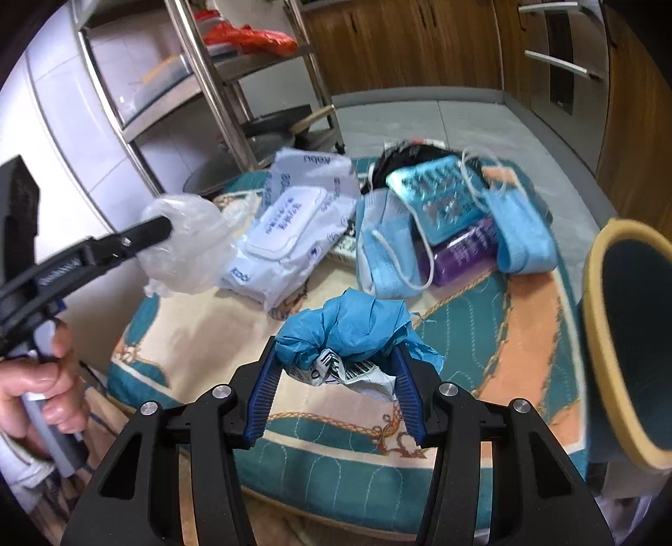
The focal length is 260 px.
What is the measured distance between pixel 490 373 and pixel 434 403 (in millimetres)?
106

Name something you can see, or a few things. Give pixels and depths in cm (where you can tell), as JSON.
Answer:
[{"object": "teal packet", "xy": [437, 197], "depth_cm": 19.0}, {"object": "purple packet", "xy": [462, 248], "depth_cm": 18.3}, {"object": "blue crumpled glove", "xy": [353, 323], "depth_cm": 10.2}, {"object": "yellow-rimmed bin", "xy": [596, 303]}]

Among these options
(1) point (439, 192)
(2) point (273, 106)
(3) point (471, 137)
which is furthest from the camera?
(2) point (273, 106)

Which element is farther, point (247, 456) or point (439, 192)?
point (439, 192)

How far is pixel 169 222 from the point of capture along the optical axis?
147mm

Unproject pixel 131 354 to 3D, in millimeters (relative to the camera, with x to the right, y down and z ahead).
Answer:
(-250, 94, 229)

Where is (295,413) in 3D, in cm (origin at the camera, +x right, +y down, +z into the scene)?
(-2.9, 9.5, 16.1)

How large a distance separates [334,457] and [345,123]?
141.8 centimetres

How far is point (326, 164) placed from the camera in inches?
10.42

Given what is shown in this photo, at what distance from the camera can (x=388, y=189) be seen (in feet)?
0.619

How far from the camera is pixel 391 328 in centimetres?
10.3

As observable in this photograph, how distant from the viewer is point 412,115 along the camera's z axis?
3.592ft

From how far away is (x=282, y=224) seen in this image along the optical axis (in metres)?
0.251

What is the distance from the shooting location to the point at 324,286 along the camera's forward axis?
233mm

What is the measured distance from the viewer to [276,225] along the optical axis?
0.252 meters

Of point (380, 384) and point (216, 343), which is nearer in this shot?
point (380, 384)

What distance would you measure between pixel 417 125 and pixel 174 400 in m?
1.254

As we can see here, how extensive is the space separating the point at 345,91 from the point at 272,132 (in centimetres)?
107.0
